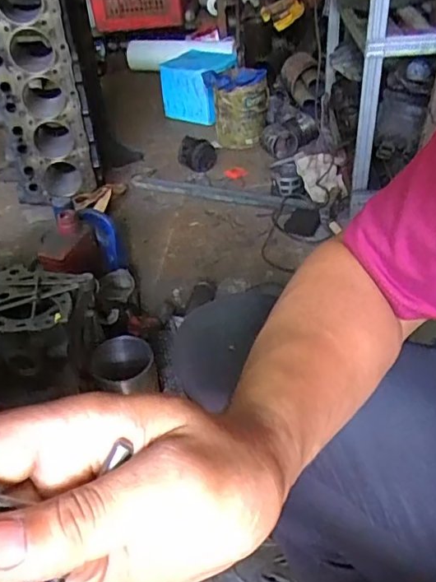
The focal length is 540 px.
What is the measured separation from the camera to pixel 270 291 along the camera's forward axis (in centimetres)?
114.4

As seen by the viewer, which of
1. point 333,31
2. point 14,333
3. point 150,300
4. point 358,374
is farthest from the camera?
point 333,31

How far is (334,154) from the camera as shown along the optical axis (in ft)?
4.756

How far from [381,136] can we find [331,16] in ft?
2.071

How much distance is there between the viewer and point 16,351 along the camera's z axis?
72.6 cm

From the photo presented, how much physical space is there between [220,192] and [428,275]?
118.8cm

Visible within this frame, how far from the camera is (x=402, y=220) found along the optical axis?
1.085 feet

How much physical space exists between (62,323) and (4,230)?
828mm

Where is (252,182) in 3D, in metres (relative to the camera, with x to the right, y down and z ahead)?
(0.100, -0.310, 1.524)

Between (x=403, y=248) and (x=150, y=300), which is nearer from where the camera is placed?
(x=403, y=248)

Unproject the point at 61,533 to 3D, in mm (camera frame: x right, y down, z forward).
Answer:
(-45, 70, 155)

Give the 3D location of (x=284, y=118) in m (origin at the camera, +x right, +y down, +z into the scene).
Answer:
(0.220, -0.573, 1.770)

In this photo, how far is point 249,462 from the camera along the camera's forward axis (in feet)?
0.615

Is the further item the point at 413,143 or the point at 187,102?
the point at 187,102

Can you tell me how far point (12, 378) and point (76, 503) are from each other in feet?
2.130

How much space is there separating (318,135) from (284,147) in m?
0.151

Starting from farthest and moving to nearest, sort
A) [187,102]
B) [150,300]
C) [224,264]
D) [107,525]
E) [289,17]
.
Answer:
[289,17] → [187,102] → [224,264] → [150,300] → [107,525]

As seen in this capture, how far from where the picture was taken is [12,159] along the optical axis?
4.664ft

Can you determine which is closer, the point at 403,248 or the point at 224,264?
the point at 403,248

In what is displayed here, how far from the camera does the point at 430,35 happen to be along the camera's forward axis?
1054 millimetres

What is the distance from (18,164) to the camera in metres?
1.406

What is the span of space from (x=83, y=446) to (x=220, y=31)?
2424 millimetres

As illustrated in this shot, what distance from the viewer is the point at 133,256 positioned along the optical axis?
1.255 meters
